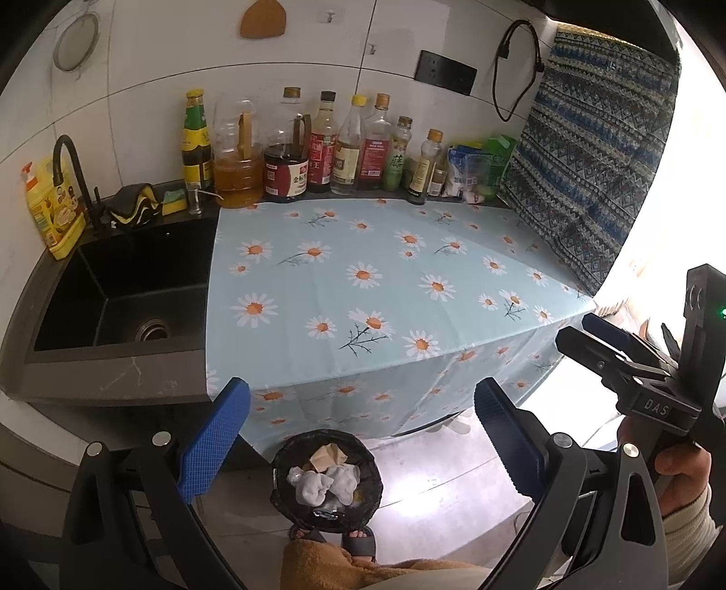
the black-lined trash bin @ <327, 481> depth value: 0.539 m.
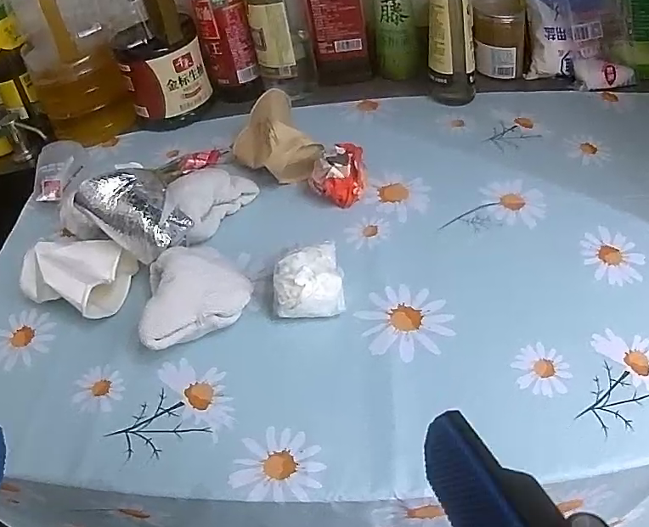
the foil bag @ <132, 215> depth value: 0.362 m.
